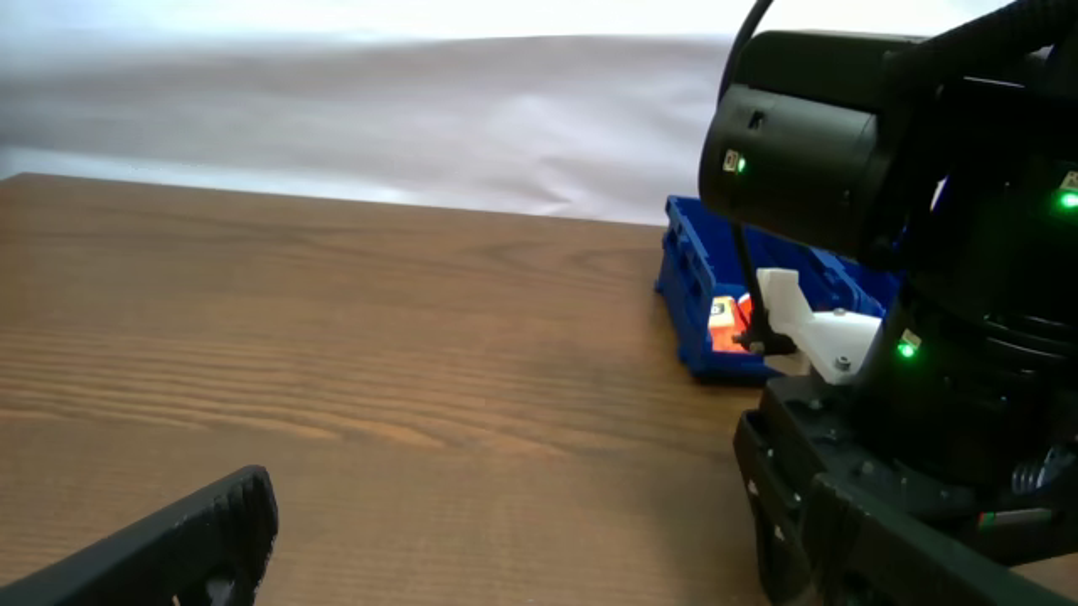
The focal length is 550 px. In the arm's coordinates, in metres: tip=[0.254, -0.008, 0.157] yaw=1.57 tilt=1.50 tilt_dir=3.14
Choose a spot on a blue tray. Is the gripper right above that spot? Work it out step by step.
Blue tray: at (699, 288)
Spot straight below the gripper: below the picture
Error right in the picture ≈ 0.112 m
Error up in the picture ≈ 0.275 m
Picture right, in the arm's axes = (cos(yaw), sin(yaw)) = (cos(1.57), sin(1.57)) = (0.001, 1.000)
Picture up, in the arm's axes = (-sin(yaw), cos(yaw)) = (-1.000, 0.001)
Move = error right × picture right + error up × picture up = 0.112 × (0.001, 1.000) + 0.275 × (-1.000, 0.001) = (-0.275, 0.112) m
New position = tip + move = (0.254, -0.008) + (-0.275, 0.112) = (-0.021, 0.104) m
Distance to move = √((-0.275)² + 0.112²) = 0.297 m
Lined up (within 0.02 m)? 0.297 ≥ 0.02, so no
